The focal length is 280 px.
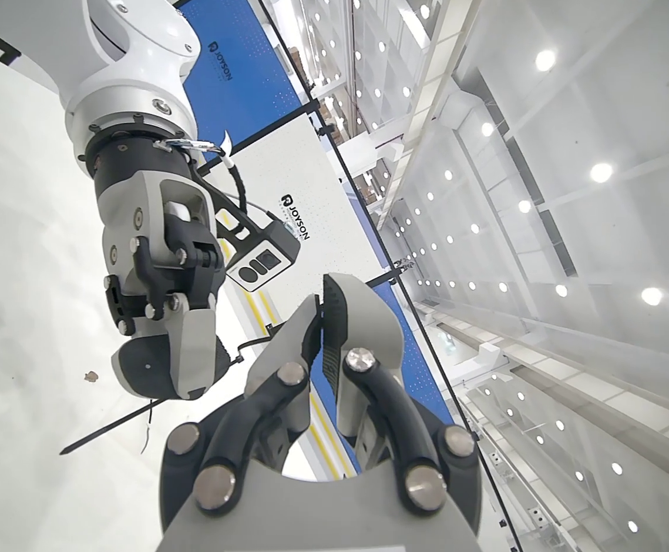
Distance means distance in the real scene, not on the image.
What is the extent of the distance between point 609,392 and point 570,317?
3.772 feet

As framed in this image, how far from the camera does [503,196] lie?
4.613 m

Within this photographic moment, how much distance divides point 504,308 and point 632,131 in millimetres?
3854

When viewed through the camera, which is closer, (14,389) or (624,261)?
(14,389)

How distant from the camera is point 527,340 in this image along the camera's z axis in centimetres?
536.3

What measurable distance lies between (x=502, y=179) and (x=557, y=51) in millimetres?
1783

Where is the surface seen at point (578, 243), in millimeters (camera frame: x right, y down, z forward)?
(3258, -423, 3774)

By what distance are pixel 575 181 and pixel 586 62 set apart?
4.277 feet

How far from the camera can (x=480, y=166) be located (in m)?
4.820

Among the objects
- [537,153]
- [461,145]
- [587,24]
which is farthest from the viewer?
[461,145]

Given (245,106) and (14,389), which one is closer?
(14,389)

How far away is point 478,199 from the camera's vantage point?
520.4cm

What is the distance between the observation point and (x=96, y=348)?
0.292 m

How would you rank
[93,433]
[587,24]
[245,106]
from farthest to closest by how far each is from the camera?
[587,24] → [245,106] → [93,433]

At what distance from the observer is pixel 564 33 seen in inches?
114.22

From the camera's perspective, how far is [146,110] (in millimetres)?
187

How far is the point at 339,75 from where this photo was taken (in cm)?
640.9

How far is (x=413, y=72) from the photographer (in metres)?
4.629

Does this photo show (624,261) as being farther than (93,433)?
Yes

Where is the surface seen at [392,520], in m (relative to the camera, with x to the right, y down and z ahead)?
(0.013, 0.055, 0.062)

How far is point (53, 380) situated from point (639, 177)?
439.6cm

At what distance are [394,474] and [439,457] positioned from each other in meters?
0.013

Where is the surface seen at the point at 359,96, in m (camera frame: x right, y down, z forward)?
(0.536, -4.048, 6.512)
